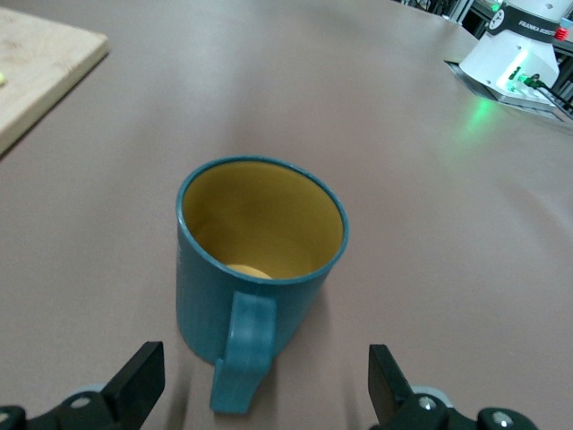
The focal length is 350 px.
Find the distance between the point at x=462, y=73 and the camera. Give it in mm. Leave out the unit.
805
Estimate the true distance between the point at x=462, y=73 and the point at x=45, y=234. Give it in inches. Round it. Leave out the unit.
35
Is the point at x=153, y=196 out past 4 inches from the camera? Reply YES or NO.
YES
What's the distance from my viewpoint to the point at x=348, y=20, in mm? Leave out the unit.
882
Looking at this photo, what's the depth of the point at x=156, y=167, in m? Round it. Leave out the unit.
0.30
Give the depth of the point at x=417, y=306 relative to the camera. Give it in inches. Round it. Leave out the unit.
10
